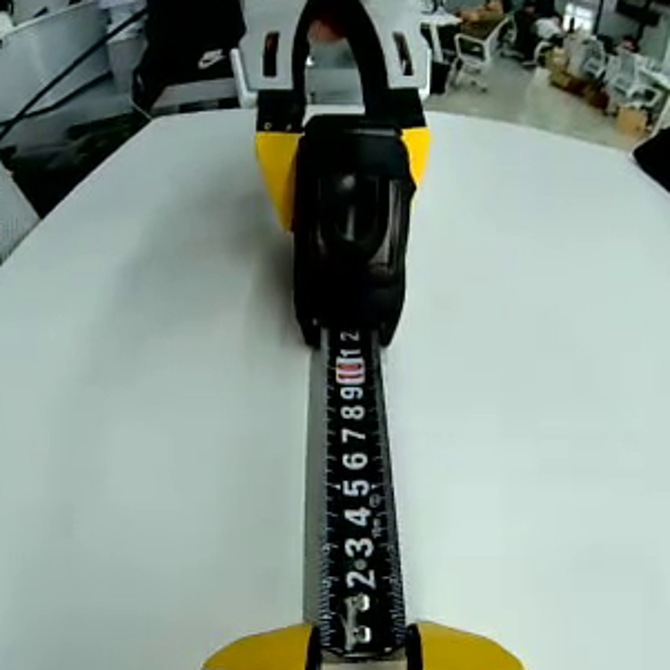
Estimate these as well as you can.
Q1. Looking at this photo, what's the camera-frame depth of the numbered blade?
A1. 4.8 inches

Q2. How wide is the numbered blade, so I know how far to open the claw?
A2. 0.8 inches

